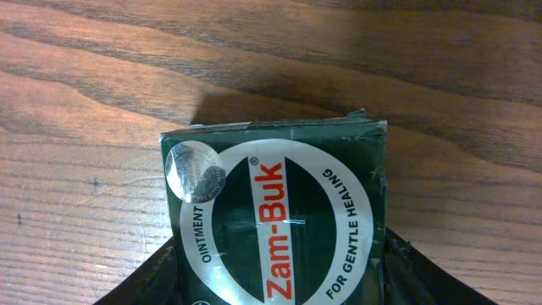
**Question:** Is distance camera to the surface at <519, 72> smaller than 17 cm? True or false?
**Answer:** True

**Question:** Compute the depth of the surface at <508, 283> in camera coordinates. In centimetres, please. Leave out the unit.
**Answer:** 9.9

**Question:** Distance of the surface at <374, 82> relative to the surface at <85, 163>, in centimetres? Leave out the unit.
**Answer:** 10.9

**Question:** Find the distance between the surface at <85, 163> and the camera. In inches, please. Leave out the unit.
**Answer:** 4.1

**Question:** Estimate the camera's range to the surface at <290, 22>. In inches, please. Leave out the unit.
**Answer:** 3.5

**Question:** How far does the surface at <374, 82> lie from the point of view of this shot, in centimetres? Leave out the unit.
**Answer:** 9.1

